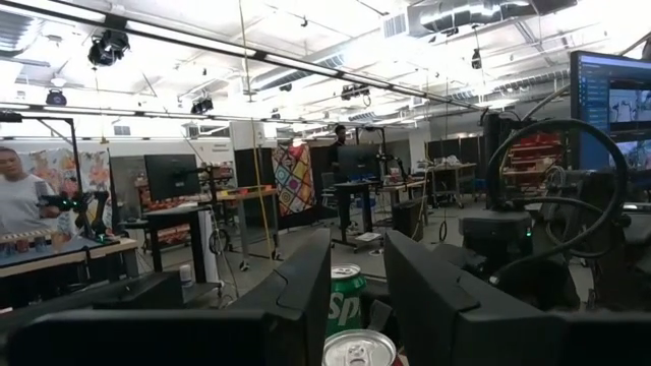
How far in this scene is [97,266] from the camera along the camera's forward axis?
8.011 feet

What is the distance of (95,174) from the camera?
351.8cm

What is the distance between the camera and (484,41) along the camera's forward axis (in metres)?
4.692

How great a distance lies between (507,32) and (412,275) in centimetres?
540.7

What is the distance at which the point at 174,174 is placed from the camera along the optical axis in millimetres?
3089

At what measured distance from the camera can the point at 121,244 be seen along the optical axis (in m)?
2.381

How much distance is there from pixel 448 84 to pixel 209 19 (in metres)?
3.660

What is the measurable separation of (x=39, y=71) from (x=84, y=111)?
68.3cm

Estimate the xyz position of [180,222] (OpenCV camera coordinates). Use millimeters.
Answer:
(-1422, 348, 3160)

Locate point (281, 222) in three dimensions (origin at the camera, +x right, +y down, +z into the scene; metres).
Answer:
(-0.841, 0.646, 5.891)

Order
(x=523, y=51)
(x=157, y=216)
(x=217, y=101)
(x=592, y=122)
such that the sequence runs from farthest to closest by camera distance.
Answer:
1. (x=217, y=101)
2. (x=523, y=51)
3. (x=157, y=216)
4. (x=592, y=122)

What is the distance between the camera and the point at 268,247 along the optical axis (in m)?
4.708

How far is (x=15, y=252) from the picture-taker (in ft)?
7.404

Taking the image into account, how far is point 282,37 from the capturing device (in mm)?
4349

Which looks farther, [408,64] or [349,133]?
[349,133]

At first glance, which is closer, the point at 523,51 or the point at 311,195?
the point at 523,51

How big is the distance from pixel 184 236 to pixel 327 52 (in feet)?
11.082

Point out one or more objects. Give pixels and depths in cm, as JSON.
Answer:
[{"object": "green can", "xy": [347, 298], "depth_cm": 40.5}]
